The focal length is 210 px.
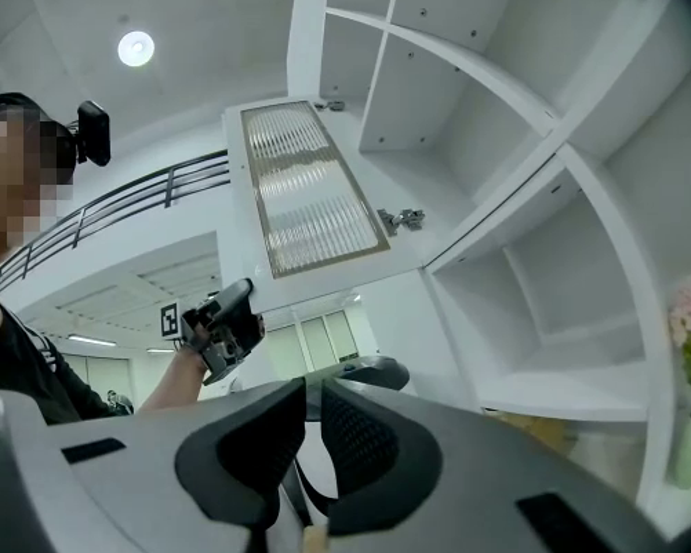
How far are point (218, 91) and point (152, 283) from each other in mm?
3265

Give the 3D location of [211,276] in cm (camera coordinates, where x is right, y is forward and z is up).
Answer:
(-200.7, 273.8, -0.6)

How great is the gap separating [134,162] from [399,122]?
14.137 feet

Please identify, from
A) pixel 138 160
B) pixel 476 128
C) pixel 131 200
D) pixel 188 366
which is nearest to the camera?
pixel 188 366

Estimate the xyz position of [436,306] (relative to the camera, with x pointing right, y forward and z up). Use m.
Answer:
(0.166, 0.370, -0.055)

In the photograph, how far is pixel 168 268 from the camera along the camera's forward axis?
213.5 cm

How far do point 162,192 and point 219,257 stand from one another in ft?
4.884

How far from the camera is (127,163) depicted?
6.919ft

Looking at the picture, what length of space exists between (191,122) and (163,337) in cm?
421.8

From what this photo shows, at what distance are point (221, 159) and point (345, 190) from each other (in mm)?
2718

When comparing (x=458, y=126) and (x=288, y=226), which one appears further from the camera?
(x=458, y=126)

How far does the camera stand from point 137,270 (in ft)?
5.829

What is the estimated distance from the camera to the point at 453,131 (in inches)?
17.71

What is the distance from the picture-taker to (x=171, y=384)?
25.0cm

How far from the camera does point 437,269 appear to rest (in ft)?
1.149

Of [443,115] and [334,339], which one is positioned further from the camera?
[334,339]

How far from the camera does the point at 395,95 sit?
35.0 centimetres

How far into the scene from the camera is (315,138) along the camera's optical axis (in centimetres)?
46.7

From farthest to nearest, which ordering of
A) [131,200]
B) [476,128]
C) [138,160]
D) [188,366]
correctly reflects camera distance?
[138,160], [131,200], [476,128], [188,366]

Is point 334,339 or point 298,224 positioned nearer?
point 298,224

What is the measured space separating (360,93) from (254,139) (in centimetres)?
43.2

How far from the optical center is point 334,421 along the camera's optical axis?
0.305ft

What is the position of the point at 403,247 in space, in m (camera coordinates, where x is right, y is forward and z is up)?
(0.108, 0.385, 0.053)
